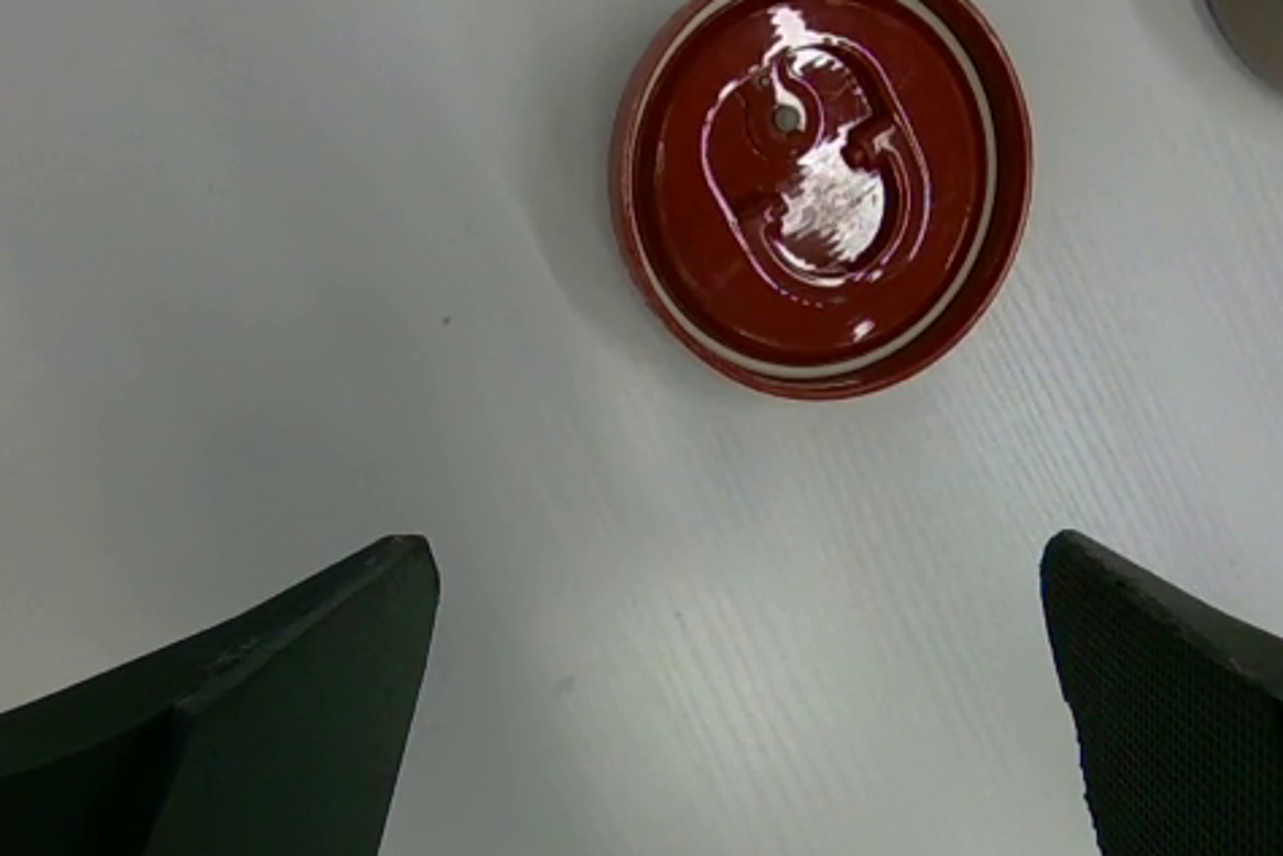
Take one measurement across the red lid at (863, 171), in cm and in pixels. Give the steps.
Actual size ~ 11.4 cm
Endpoints: (614, 171), (1027, 171)
Size in the image = 1027 - 614 = 413 px
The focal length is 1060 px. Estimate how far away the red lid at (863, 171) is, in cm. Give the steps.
Depth = focal length * actual size / size in the image = 1060 * 11.4 / 413 = 29.3 cm
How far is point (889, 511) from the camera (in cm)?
31.3
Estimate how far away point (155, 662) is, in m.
0.098
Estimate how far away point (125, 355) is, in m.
0.276
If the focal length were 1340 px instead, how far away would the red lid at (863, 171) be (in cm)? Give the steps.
Depth = focal length * actual size / size in the image = 1340 * 11.4 / 413 = 37.0 cm
